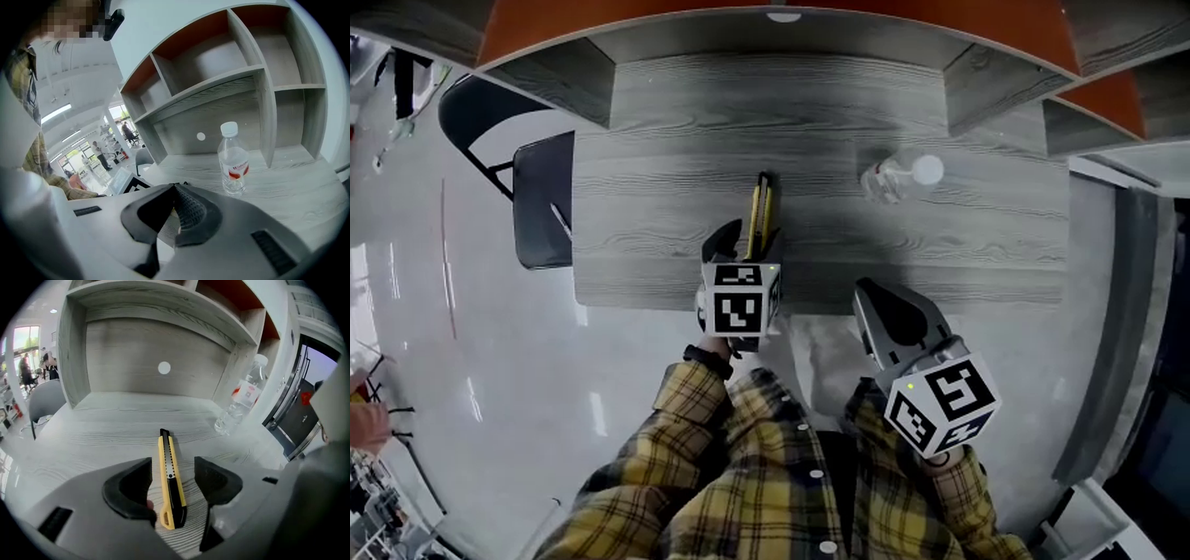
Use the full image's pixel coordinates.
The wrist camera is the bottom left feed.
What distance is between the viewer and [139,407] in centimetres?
25.4

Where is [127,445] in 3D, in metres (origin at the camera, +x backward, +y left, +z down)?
(-0.147, 0.093, 0.053)

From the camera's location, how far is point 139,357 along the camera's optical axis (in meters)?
0.251

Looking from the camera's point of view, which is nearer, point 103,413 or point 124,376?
point 103,413

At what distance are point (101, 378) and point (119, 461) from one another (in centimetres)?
33.3

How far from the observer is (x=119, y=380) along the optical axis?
277 millimetres

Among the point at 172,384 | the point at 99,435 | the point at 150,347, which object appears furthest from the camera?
the point at 172,384

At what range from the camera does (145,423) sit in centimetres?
20.5

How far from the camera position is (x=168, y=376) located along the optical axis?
1.089 ft

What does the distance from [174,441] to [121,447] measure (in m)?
0.111

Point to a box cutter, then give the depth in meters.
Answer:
[165, 460], 0.128 meters

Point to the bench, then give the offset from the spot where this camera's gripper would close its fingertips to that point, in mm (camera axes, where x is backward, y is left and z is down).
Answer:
[109, 427], offset (-55, 162, -34)

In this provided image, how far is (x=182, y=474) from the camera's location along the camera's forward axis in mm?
129

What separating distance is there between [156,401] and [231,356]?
422 mm

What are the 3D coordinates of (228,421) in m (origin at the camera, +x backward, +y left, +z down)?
(-0.205, -0.148, 0.006)

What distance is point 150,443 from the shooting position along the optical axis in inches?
6.48

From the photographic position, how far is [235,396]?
6.67 inches

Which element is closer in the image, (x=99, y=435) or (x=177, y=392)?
(x=99, y=435)

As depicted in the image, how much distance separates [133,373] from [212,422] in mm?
356
